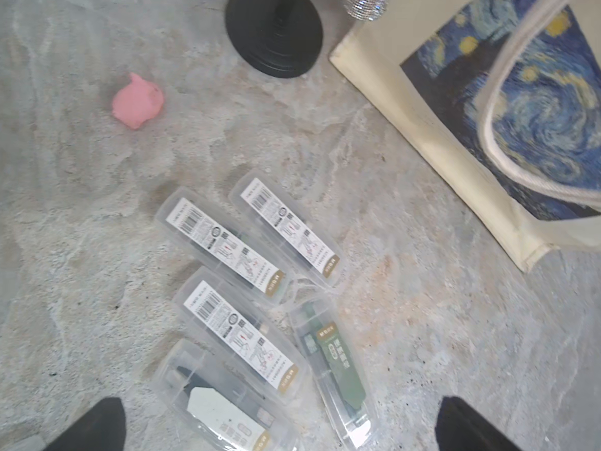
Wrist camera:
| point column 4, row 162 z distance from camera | 0.26 m. |
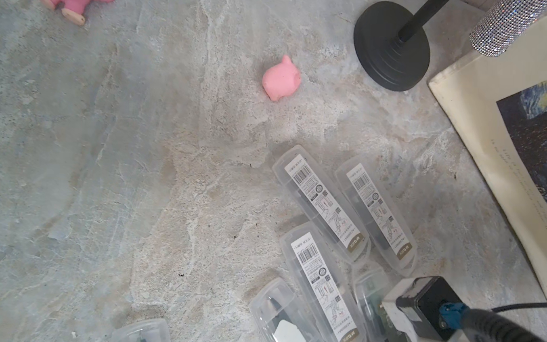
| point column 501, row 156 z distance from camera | 0.34 m. |
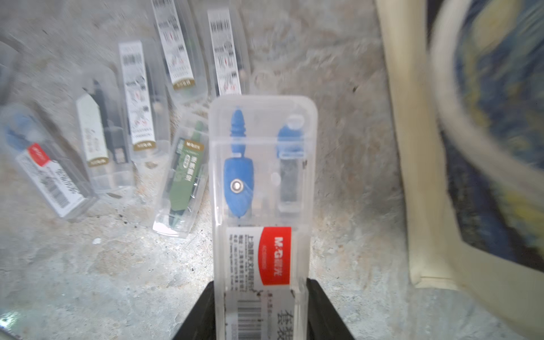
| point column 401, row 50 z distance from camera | 0.22 m. |
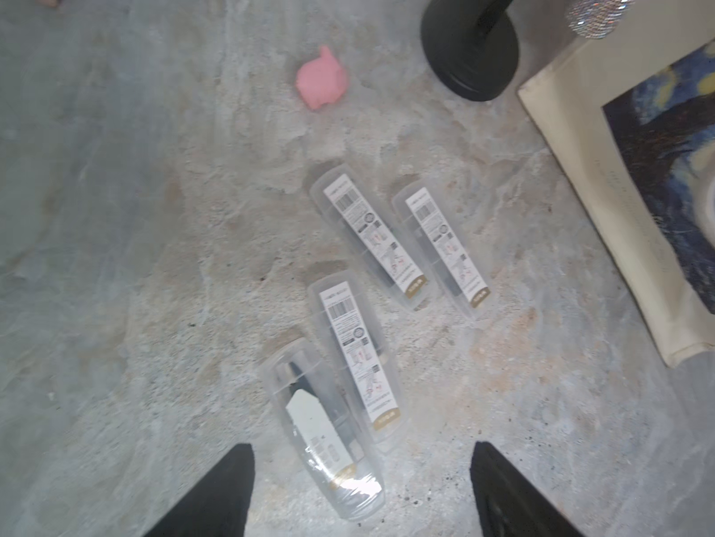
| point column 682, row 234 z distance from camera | 0.26 m. |
